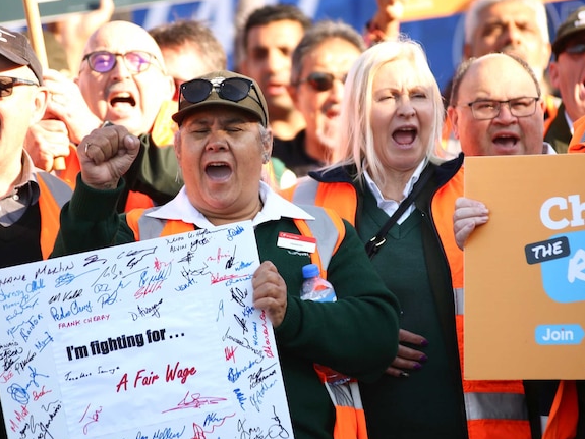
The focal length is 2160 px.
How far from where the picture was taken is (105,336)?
6.85m

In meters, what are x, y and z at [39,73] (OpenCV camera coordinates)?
(-1.00, -0.58, 8.57)

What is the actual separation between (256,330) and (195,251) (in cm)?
34

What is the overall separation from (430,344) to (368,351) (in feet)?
3.21

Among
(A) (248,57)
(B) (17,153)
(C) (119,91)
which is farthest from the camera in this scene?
(A) (248,57)

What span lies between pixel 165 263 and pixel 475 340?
1.07m

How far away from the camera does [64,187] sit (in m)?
8.52

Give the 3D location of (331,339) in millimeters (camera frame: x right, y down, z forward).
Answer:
(122, 380, 6856)

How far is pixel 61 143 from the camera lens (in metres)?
10.7

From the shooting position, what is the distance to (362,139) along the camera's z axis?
9004 millimetres

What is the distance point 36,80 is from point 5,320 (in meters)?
1.80

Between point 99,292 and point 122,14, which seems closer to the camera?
point 99,292

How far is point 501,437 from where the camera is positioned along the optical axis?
25.6 ft

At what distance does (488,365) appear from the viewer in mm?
7125

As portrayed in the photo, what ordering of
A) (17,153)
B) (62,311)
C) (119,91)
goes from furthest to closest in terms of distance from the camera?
(119,91) > (17,153) > (62,311)

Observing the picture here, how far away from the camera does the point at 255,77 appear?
554 inches

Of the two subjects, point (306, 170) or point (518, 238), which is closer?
point (518, 238)

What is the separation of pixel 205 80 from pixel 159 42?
5509mm

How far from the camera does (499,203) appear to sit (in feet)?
23.9

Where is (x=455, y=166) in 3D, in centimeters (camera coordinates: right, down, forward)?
(65, -21, 870)

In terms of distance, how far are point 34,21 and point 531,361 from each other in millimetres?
4511

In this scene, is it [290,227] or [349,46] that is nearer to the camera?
[290,227]

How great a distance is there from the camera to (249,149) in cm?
758
